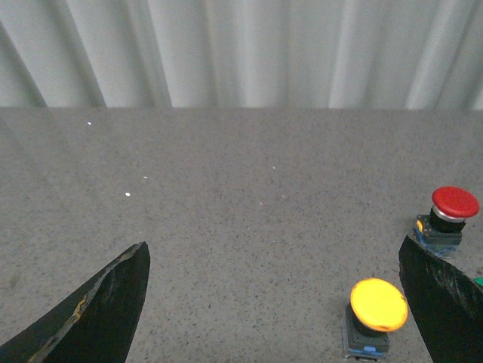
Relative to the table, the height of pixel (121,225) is 0.0 centimetres.
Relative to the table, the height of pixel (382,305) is 7.4 centimetres.
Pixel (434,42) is 11.6 centimetres above the table.
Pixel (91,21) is 16.9 centimetres above the table.
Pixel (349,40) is 12.4 centimetres above the table.
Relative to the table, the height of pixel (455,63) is 7.5 centimetres.
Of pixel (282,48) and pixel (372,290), pixel (372,290) is lower.
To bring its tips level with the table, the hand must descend 19.8 centimetres.
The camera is 28.2 centimetres above the table.
